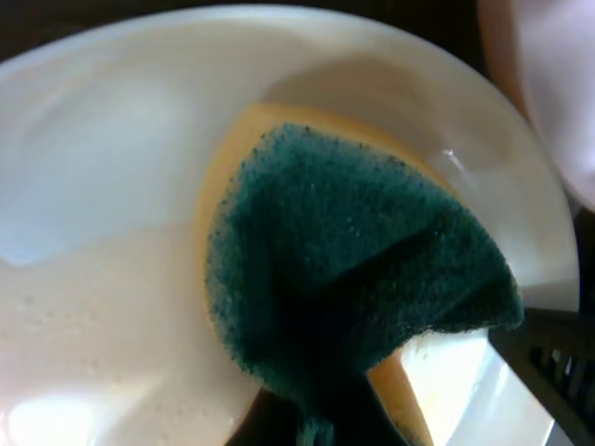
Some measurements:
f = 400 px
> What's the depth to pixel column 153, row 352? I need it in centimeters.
9.8cm or so.
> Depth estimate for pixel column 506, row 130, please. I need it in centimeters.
Roughly 10.0cm from the viewpoint.
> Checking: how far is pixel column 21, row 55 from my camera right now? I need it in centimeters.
7.4cm.
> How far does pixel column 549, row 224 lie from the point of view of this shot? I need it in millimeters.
The depth is 115mm.
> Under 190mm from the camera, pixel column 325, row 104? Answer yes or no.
yes
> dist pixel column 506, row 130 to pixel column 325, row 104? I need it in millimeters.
I'd say 48mm.
